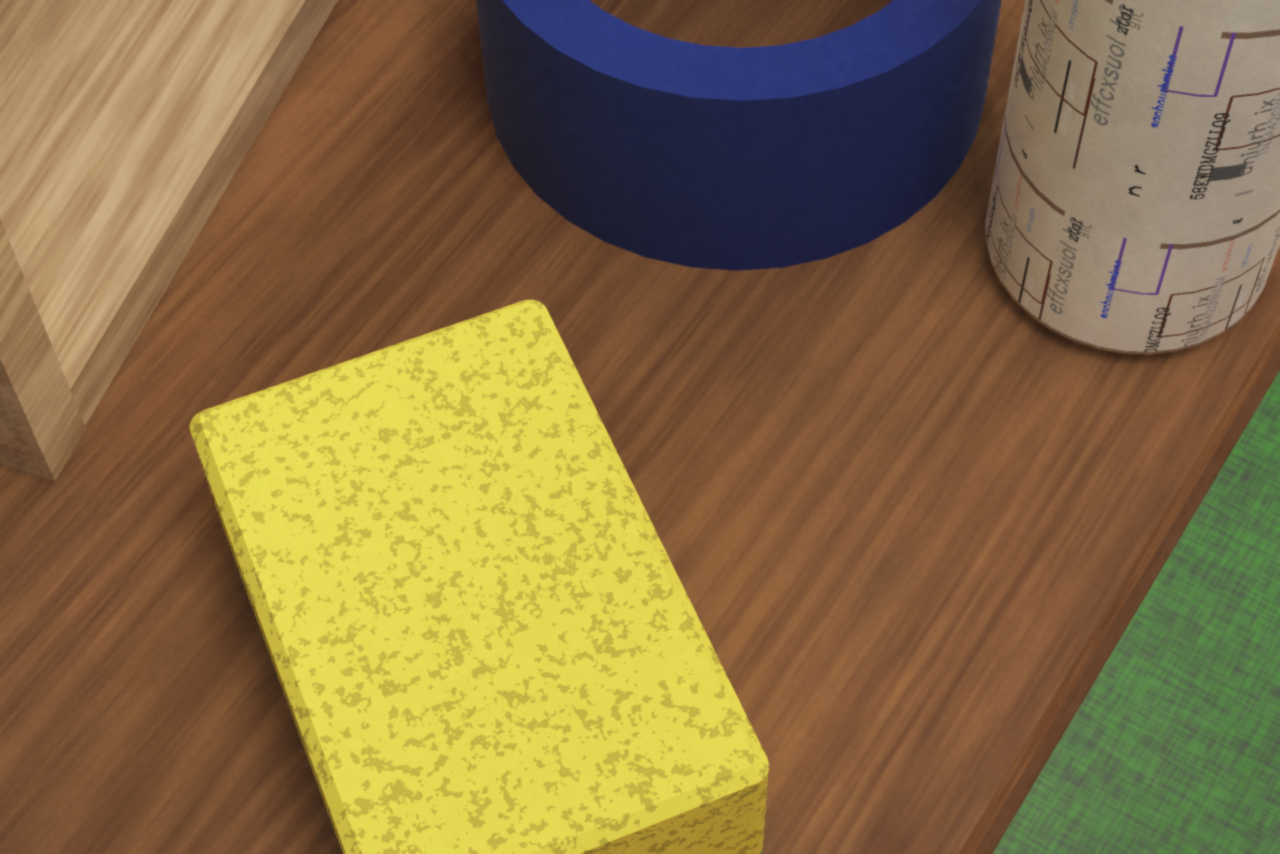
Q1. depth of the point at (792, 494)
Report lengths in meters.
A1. Around 0.396 m.

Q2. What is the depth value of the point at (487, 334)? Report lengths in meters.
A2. Around 0.368 m.

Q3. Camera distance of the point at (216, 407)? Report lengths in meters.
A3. Around 0.362 m.

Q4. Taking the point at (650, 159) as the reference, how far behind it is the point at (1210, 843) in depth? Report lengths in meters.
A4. Around 0.868 m.

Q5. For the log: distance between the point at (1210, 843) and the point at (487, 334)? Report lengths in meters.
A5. Around 0.998 m.

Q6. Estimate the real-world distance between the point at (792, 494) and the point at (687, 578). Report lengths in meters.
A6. Around 0.025 m.

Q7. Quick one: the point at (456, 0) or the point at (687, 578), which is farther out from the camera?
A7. The point at (456, 0).

